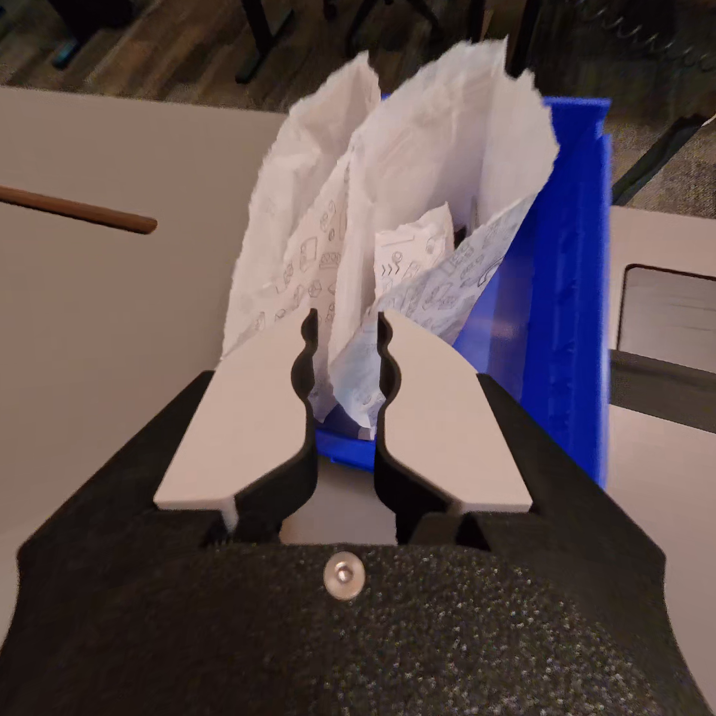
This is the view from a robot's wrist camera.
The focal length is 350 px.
* **camera-nearest of the spot at pixel (257, 77) and the spot at pixel (695, 138):** the spot at pixel (695, 138)
* **the spot at pixel (203, 254) observed depth:** 31.2 cm
* **the spot at pixel (117, 261) compared to the spot at pixel (702, 499), nearer:** the spot at pixel (702, 499)
* **range to the spot at pixel (323, 50):** 161.3 cm
* **estimated 3D distance, the spot at pixel (695, 138) to the spot at pixel (702, 499):** 154.7 cm
* **the spot at pixel (684, 193) depth (from camera):** 110.7 cm
* **dist the spot at pixel (323, 50) to the spot at pixel (684, 193):** 165.5 cm
